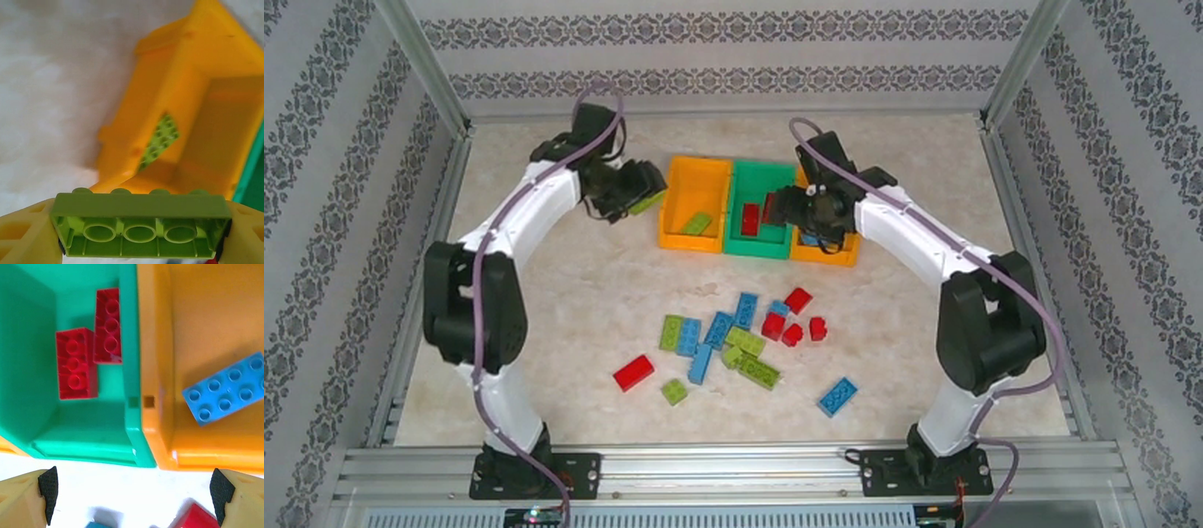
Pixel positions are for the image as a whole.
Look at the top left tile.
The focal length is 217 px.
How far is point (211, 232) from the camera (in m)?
0.079
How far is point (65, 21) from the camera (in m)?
0.181
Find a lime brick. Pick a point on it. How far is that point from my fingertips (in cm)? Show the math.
Where the fingertips would meet: pixel (140, 213), depth ≈ 9.4 cm
Lime brick: pixel (142, 225), depth ≈ 8.0 cm
Forward = object depth - fingertip depth = 8.0 - 9.4 = -1.4 cm
Right of the fingertips ≈ 0.0 cm
Down from the fingertips ≈ 0.0 cm
Straight-line distance = √(forward² + right² + down²) = √((-1.4)² + 0.0² + 0.0²) = 1.4 cm
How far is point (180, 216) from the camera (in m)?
0.075
